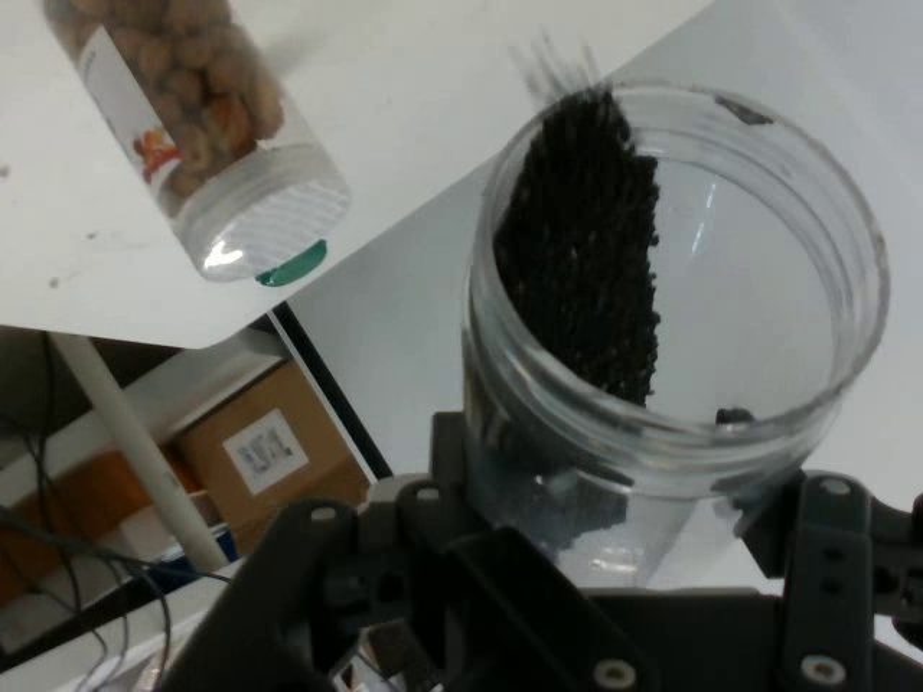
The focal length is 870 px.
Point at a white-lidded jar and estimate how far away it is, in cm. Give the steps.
Location: (251, 193)
Edge pixels: (132, 163), (273, 75)
Apparent span = sqrt((273 - 132)^2 + (163 - 75)^2) = 166 px
Actual span ≈ 6.1 cm
Distance from the camera = focal length * actual span / apparent span = 870 * 6.1 / 166 = 32.0 cm
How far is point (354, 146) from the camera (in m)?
0.595
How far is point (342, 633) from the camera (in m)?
0.133
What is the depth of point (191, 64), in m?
0.312
